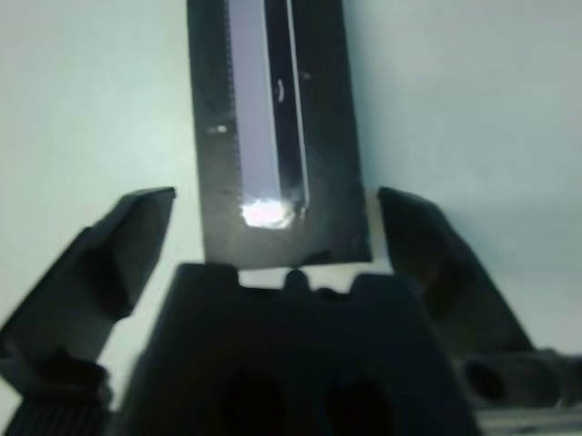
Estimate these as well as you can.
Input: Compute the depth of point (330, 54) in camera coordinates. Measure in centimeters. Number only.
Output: 11.0
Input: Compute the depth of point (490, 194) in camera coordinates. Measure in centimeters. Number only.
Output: 11.8
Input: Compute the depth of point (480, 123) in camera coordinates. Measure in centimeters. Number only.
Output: 11.5
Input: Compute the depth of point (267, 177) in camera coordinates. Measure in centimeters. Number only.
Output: 11.5
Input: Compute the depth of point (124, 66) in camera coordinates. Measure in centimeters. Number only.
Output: 14.8
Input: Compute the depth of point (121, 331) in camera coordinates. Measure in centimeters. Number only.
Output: 16.1
